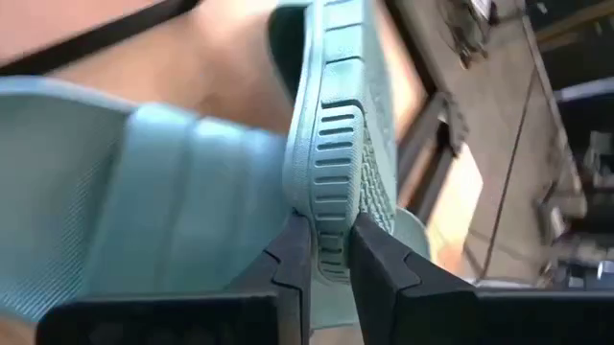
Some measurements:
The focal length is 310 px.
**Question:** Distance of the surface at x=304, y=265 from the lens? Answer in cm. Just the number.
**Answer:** 7.1

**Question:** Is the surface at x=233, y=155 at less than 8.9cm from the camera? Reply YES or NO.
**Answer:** NO

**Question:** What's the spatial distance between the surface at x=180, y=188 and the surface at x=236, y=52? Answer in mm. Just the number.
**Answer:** 123

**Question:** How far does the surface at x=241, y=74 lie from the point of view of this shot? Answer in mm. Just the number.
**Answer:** 221

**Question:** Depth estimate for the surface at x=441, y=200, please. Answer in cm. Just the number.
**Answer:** 39.4

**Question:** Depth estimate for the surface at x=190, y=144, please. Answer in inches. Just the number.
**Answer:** 5.6

